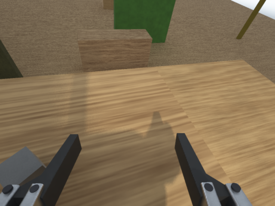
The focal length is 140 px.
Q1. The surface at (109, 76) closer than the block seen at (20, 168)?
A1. No.

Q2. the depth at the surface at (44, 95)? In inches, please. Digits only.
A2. 7.4

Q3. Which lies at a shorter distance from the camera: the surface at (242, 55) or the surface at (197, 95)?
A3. surface at (197, 95)

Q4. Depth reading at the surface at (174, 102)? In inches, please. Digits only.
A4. 8.1

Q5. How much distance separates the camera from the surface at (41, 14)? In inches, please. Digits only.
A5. 86.2

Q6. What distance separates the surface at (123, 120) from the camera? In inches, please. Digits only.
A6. 6.9

